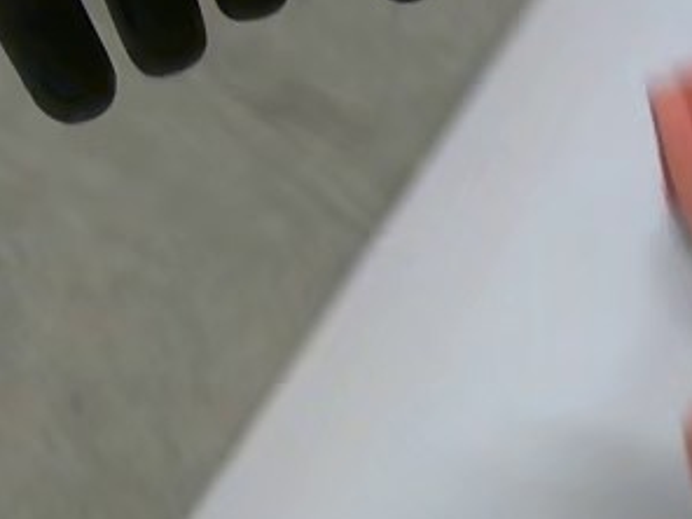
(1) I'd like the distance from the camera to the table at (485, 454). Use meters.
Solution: 0.373
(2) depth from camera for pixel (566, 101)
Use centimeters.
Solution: 52.3
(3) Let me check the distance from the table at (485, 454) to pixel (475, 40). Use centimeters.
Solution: 40.1
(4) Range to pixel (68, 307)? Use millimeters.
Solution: 566
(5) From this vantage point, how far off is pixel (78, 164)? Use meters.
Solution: 0.570
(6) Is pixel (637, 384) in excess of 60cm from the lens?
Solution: No
